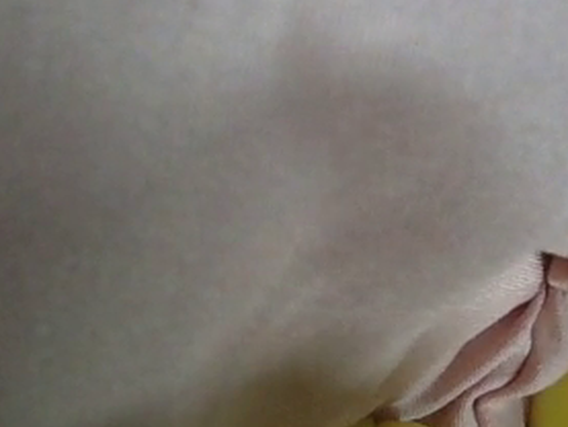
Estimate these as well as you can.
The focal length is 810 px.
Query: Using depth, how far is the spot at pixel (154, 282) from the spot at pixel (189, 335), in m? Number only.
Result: 0.006
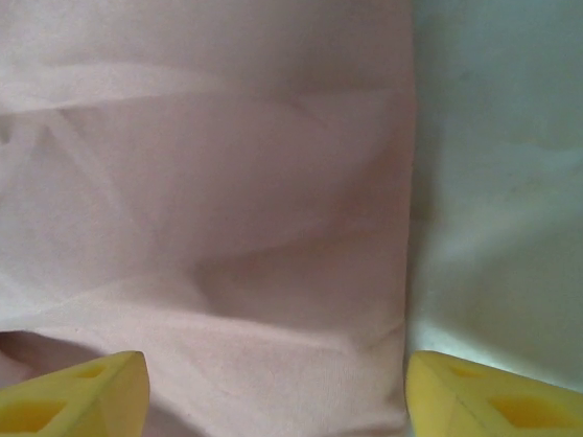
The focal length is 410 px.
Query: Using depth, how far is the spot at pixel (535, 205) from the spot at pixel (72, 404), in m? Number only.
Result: 0.097
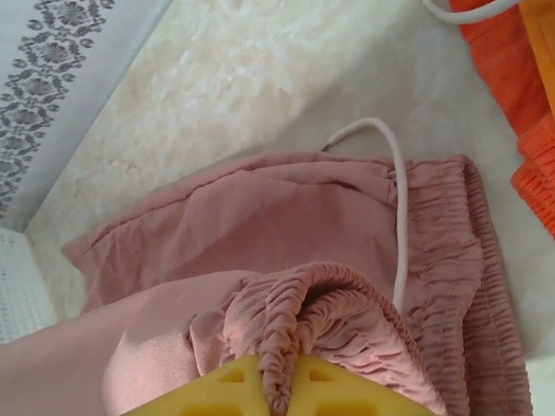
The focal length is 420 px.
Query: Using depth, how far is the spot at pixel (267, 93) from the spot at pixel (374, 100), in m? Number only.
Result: 0.100
